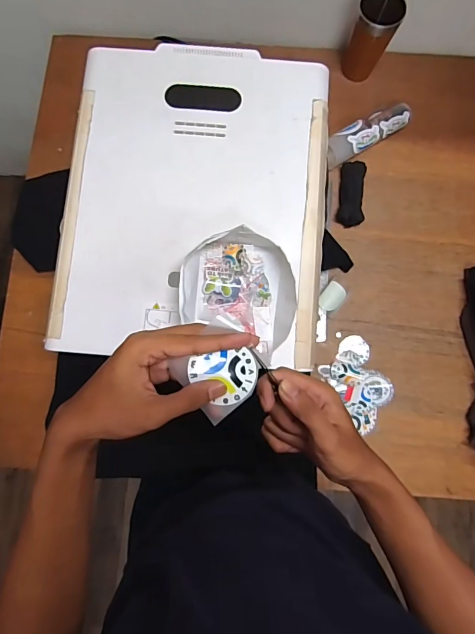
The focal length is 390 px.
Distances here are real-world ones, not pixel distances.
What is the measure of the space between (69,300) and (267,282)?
299 mm

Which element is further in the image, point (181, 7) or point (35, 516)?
point (181, 7)

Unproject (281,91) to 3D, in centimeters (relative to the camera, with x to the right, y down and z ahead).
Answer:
(7.0, -36.3, 60.9)

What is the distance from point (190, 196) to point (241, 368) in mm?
350

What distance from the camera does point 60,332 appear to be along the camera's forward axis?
0.569 m

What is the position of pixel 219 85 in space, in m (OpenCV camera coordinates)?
(-0.029, -0.376, 0.613)

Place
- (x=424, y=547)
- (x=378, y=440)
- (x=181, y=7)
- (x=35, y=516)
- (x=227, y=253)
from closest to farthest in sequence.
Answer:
(x=35, y=516) < (x=424, y=547) < (x=227, y=253) < (x=378, y=440) < (x=181, y=7)

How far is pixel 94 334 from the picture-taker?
571 millimetres

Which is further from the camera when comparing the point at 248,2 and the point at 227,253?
the point at 248,2

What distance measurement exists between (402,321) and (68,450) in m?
0.647

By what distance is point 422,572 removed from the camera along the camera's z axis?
0.374 m

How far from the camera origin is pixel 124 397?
0.308 meters

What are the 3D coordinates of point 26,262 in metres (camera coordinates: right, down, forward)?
(-0.411, -0.107, 0.736)

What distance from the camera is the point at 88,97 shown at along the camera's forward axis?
61.1 centimetres

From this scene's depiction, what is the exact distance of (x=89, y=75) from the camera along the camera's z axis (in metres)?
0.616

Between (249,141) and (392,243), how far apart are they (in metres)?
0.360

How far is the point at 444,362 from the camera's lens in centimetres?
75.4

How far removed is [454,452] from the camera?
0.730 metres

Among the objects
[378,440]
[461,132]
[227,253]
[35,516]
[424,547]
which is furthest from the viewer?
[461,132]

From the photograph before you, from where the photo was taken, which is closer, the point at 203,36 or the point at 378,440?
the point at 378,440

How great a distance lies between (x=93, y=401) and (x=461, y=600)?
0.372 metres

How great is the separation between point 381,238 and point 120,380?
63.1cm

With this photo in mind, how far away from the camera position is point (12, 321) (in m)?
0.715
